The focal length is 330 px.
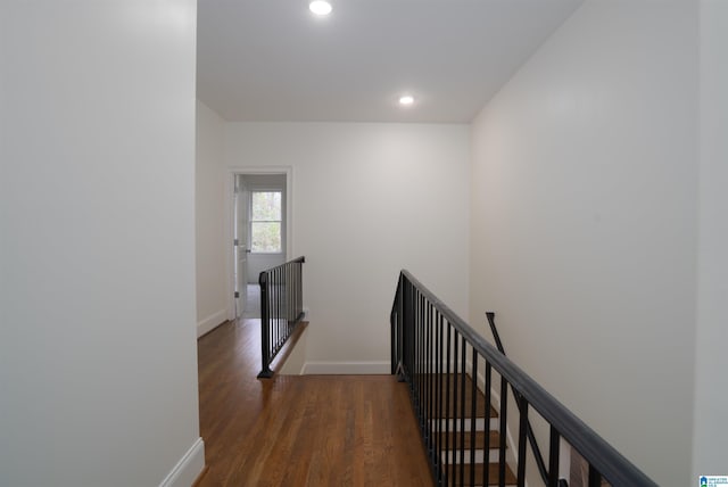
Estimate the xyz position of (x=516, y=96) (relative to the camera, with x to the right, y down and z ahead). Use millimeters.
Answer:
(1429, -1376, 3117)

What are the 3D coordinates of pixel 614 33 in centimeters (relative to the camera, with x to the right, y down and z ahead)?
(140, -117, 187)

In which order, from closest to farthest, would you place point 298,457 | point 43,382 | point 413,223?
point 43,382 < point 298,457 < point 413,223

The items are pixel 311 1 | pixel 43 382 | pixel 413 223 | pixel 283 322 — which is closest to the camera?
pixel 43 382

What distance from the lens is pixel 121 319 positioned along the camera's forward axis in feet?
3.65

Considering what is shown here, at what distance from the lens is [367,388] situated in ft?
8.81

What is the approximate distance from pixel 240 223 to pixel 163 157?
3.63m

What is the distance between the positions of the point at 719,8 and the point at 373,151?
4042mm

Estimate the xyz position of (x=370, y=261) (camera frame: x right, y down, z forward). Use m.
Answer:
(0.09, 0.24, 4.57)

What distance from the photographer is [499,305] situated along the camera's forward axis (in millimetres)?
3584

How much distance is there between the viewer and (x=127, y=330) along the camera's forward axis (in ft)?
3.75

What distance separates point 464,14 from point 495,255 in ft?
7.74

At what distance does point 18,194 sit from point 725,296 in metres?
1.49

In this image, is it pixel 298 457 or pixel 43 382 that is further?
pixel 298 457

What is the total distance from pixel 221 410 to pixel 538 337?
2487 millimetres

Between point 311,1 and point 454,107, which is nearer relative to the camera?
point 311,1

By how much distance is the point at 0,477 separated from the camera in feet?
2.45

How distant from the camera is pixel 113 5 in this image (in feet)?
3.48

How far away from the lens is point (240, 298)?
4.84 m

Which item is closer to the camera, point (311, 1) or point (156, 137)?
point (156, 137)

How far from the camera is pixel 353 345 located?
4.59 metres

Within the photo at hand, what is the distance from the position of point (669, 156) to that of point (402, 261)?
3222mm

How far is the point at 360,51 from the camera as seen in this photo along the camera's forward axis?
108 inches
